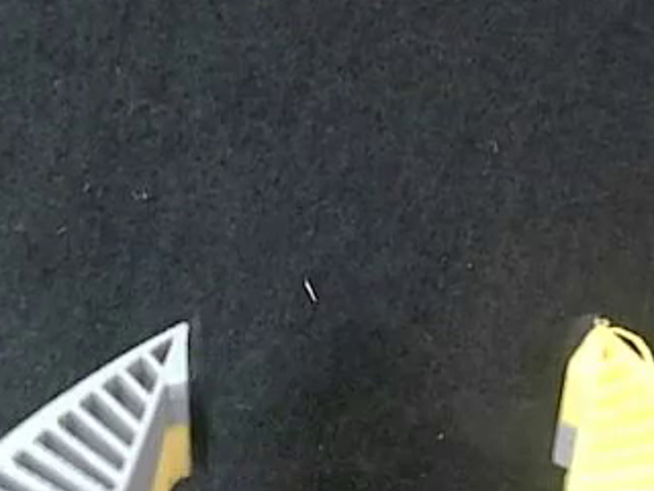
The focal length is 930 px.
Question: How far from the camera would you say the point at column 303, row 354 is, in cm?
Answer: Around 16.7 centimetres.

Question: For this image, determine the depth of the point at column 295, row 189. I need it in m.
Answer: Around 0.174 metres.

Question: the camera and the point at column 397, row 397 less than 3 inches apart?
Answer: Nope.

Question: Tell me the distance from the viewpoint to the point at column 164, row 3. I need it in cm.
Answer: Around 18.0 centimetres.

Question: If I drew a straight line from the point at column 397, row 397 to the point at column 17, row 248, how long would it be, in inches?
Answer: Around 2.9 inches.

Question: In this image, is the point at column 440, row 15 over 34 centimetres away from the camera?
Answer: Nope.

